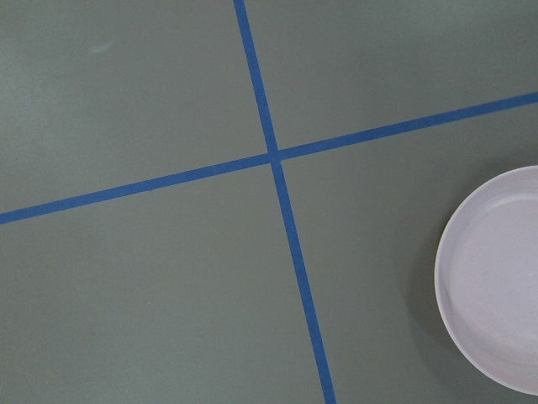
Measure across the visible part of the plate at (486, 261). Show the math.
Real size: about 16.7 cm
Opposite edges: (486, 183), (486, 374)
Apparent size = 374 - 183 = 191 px
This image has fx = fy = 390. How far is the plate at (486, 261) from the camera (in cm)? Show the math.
Depth = focal length * real size / apparent size = 390 * 16.7 / 191 = 34.1 cm
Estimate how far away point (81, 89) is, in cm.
38.8
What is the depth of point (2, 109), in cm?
38.9
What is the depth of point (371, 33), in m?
0.383
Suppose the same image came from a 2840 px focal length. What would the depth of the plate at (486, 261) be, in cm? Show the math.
Depth = focal length * real size / apparent size = 2840 * 16.7 / 191 = 248.3 cm
